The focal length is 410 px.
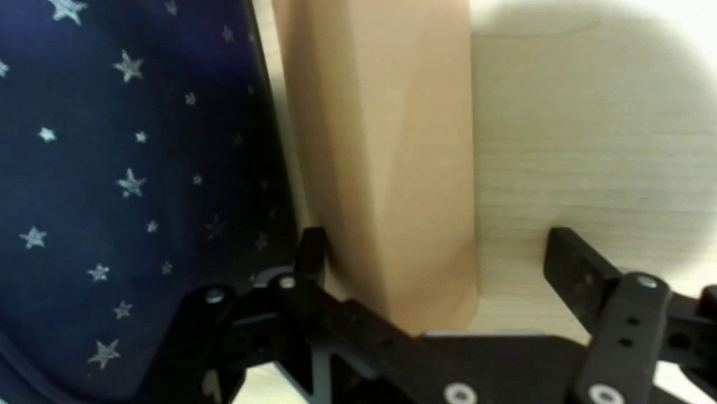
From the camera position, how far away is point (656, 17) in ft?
0.398

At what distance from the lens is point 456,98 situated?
133 mm

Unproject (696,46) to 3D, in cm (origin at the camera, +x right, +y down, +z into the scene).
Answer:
(9.9, -4.6, 12.1)

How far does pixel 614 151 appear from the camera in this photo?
0.139m

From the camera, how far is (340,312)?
0.094 meters

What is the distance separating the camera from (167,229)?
0.439ft

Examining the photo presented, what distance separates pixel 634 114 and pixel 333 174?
0.326 ft

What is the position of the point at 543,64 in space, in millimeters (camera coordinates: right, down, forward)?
(60, -46, 136)

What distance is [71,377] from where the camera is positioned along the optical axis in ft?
0.378

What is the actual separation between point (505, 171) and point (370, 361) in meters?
0.100

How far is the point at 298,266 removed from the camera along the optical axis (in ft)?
0.414

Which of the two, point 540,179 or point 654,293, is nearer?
point 654,293

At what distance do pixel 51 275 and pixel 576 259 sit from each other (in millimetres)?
157

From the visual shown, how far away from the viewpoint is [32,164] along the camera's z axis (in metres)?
0.102

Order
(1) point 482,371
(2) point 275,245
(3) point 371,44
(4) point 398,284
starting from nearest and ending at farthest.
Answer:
(1) point 482,371 < (3) point 371,44 < (4) point 398,284 < (2) point 275,245

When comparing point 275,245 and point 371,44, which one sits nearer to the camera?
point 371,44

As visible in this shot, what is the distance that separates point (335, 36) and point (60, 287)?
0.098 metres

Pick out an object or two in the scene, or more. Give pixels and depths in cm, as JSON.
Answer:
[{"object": "star-patterned navy pouch", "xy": [129, 169], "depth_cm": 12.2}, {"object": "brown paper weight", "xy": [392, 141], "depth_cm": 11.9}]
